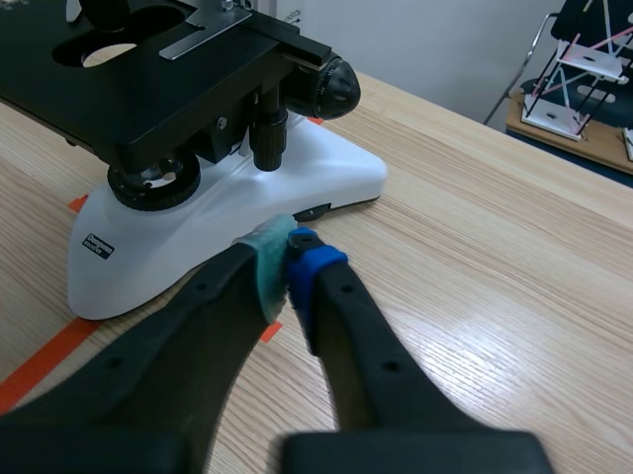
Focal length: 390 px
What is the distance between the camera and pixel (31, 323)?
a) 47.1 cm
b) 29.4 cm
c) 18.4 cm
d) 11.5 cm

b)

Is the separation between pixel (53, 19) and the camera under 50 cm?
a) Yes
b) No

a)

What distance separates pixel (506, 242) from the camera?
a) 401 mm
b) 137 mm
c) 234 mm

a)

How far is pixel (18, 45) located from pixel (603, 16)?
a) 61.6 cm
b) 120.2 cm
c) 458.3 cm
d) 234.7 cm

b)

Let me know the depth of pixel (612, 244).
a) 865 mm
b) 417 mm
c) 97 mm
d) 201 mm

b)

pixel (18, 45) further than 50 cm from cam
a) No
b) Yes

a)

